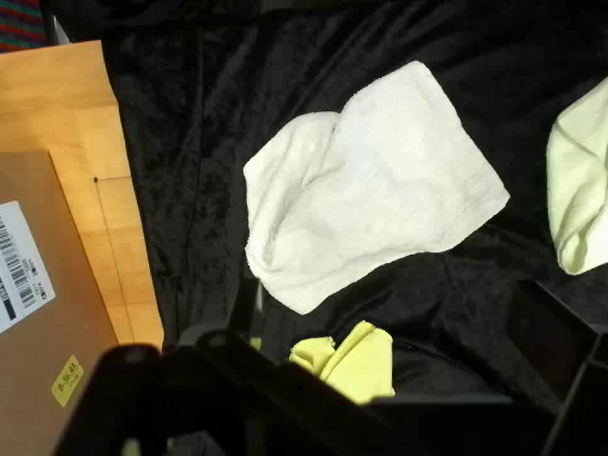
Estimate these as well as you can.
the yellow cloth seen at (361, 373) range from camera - 51.1 cm
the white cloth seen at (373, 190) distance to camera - 45.6 cm
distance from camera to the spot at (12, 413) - 38.1 cm
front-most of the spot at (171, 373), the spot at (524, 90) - the spot at (171, 373)
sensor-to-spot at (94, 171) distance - 51.8 cm
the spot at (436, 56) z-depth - 45.7 cm
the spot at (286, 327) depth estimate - 53.7 cm
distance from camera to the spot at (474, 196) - 47.9 cm
